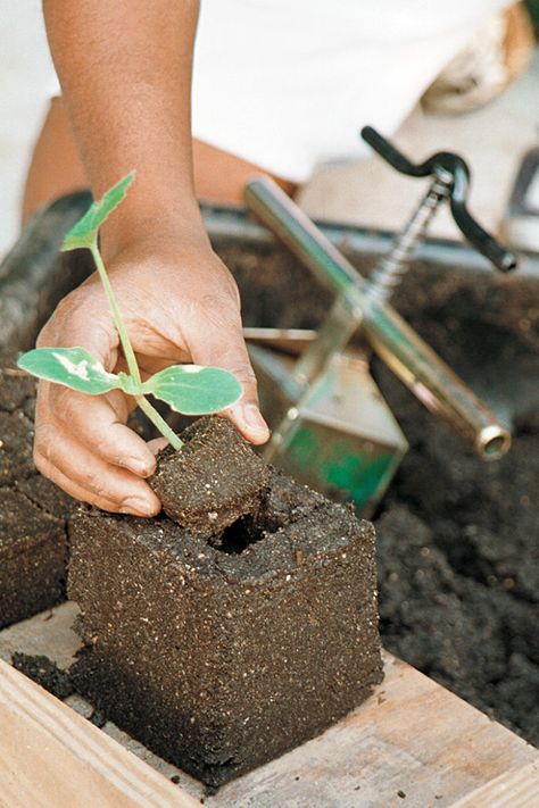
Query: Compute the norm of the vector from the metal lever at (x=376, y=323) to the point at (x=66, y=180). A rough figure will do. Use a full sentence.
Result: The actual distance between the metal lever at (x=376, y=323) and the point at (x=66, y=180) is close to 0.31 metres.
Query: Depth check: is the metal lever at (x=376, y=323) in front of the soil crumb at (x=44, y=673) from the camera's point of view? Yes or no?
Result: no
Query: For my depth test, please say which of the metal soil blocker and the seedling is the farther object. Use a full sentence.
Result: Of the two, the metal soil blocker and the seedling, the farther is the metal soil blocker.
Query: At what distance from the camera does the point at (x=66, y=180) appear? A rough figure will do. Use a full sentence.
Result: Looking through the camera, the point at (x=66, y=180) is about 1.20 metres away.
